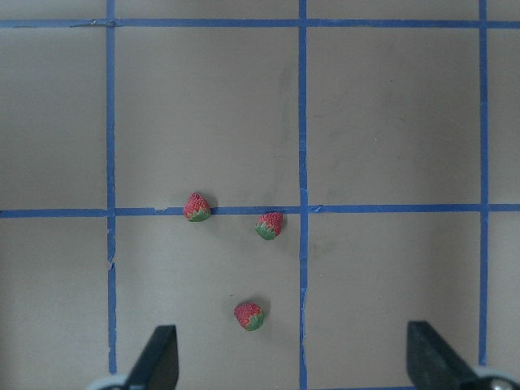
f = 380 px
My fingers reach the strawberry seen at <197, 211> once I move 9 cm to the left, 1 cm up and 29 cm forward.
